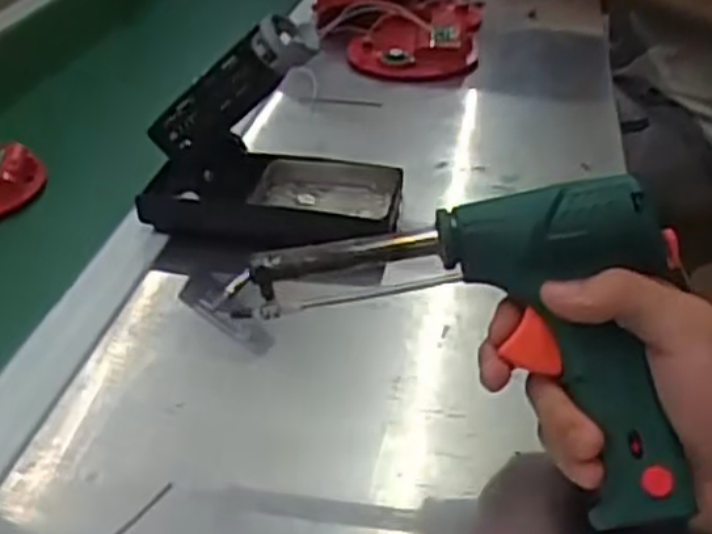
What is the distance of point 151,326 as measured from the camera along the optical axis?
49.1 cm

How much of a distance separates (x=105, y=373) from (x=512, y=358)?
0.707 feet

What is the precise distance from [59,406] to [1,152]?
0.303m

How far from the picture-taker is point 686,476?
1.124 ft

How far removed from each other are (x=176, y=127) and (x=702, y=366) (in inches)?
14.66

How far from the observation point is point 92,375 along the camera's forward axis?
1.489 ft

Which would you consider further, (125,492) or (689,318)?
(125,492)

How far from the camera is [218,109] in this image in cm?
56.3

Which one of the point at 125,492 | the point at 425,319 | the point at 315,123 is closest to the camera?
the point at 125,492

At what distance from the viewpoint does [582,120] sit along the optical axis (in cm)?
105.0

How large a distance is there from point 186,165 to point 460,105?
373 millimetres

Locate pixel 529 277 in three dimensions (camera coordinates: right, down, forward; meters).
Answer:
(0.073, 0.004, 0.371)

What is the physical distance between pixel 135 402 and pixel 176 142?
8.02 inches

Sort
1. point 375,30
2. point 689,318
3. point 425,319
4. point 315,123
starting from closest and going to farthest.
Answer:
point 689,318 < point 425,319 < point 315,123 < point 375,30

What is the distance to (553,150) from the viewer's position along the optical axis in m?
1.050

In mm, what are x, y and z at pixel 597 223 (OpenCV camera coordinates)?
(100, -18, 364)

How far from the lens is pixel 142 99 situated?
925 mm

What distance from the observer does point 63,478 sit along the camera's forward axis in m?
0.386

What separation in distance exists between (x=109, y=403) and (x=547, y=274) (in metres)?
0.225

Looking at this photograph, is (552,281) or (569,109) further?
(569,109)

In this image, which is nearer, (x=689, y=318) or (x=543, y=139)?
(x=689, y=318)

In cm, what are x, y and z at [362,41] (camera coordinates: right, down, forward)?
(0.6, -22.6, 87.6)

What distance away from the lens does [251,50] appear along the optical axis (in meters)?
0.527
